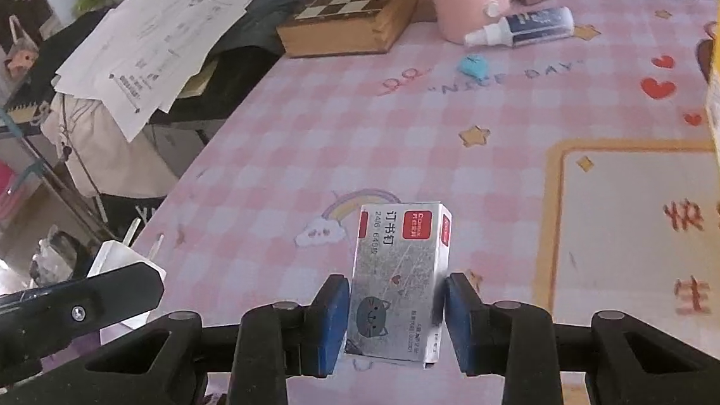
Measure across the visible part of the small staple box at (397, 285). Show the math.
Real span ≈ 4.6 cm
Edge pixels: (389, 361), (407, 205)
Span in the image = √((407 − 389)² + (361 − 205)²) = 157 px
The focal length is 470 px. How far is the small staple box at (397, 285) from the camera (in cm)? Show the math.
Depth = focal length × real span / span in the image = 470 × 4.6 / 157 = 13.8 cm
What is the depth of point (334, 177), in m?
0.400
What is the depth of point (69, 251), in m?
1.138
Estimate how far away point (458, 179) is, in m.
0.360
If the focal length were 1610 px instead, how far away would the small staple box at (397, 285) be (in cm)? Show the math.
Depth = focal length × real span / span in the image = 1610 × 4.6 / 157 = 47.2 cm
